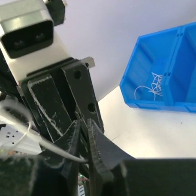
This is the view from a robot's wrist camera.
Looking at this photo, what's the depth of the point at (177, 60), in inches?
20
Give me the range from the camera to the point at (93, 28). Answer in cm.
66
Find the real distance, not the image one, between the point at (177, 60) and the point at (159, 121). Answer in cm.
18
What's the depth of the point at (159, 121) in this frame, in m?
0.57
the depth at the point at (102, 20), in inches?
26
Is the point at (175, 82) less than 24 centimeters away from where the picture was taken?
No.
